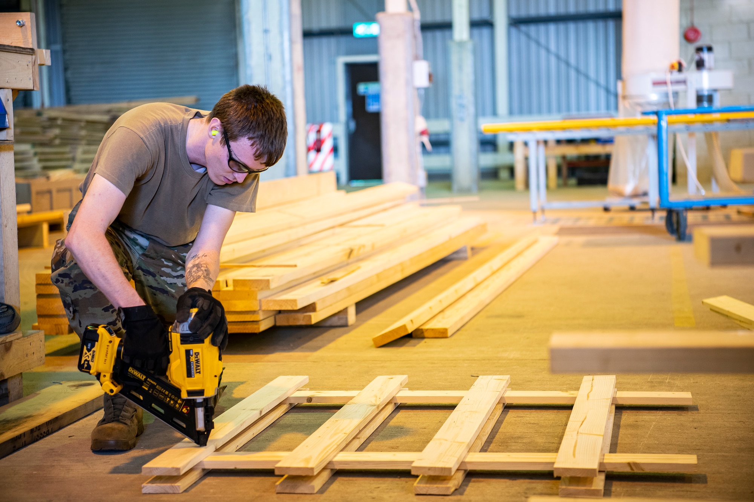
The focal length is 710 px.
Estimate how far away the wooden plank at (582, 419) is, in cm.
224.2
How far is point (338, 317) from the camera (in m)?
4.258
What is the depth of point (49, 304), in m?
4.102
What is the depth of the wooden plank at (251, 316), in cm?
361.9
